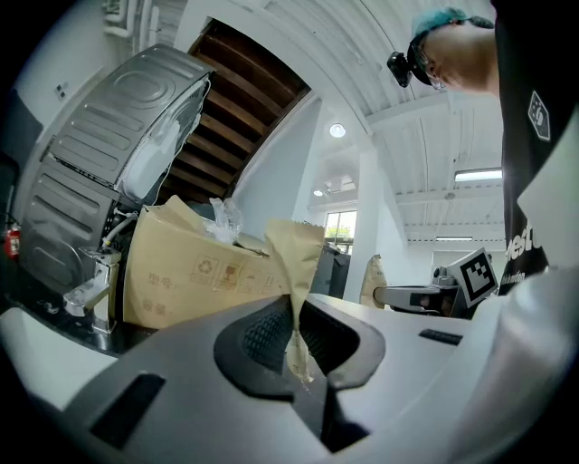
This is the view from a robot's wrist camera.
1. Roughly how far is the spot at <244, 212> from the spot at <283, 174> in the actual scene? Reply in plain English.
About 62.6 centimeters apart.
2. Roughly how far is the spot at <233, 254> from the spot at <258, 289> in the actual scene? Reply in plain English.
About 13.1 centimeters apart.
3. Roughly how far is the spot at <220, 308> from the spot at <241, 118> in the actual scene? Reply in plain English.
About 170.8 centimeters apart.
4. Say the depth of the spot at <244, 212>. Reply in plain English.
Around 141.7 centimeters.
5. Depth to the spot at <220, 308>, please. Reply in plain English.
Somewhere near 31.0 centimeters.
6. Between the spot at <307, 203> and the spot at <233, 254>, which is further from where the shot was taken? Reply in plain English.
It's the spot at <307, 203>.
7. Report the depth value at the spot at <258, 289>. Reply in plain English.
Somewhere near 37.3 centimeters.
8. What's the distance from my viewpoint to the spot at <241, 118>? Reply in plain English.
It's 119.2 centimeters away.
